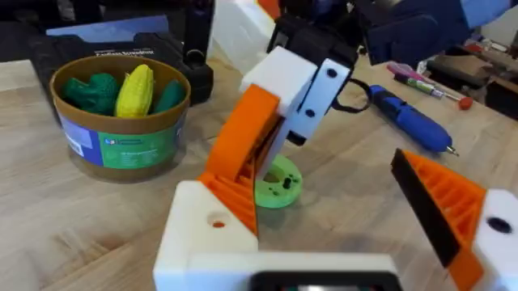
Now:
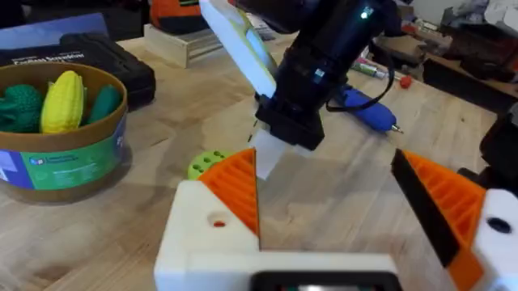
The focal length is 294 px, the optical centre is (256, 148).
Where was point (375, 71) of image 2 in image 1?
[433, 89]
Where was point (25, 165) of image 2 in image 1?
[100, 143]
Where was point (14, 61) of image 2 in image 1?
[96, 52]
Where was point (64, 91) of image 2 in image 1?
[137, 82]
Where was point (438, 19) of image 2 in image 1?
[508, 40]
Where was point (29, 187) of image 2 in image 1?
[99, 163]
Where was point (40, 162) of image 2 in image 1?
[112, 142]
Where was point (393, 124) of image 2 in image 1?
[448, 146]
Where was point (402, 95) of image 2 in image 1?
[461, 117]
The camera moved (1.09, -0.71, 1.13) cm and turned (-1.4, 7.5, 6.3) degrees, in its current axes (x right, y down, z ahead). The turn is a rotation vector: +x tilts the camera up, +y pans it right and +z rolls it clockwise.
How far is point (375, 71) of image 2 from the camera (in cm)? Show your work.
In image 1: (433, 89)
Lens distortion: small
Corrected for the turn = (433, 89) rotated by (1.4, -7.5, -6.3) degrees = (378, 70)
Parallax in x = 378 − 375 = 3 px, too small to triangulate
Estimated depth ≈ 79.6 cm
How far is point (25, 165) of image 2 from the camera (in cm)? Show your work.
In image 1: (100, 143)
Lens distortion: small
Corrected for the turn = (100, 143) rotated by (1.4, -7.5, -6.3) degrees = (47, 156)
Parallax in x = 47 − 25 = 22 px
Pixels from centre = 47 − 256 = -209 px
Depth = (focal length × move right − pixels from centre × move ahead) / parallax = (294 × 1.09 − (-209) × 1.13) / 22 = (320.46 − (-236.17)) / 22 = 556.63 / 22 = 25.3 cm
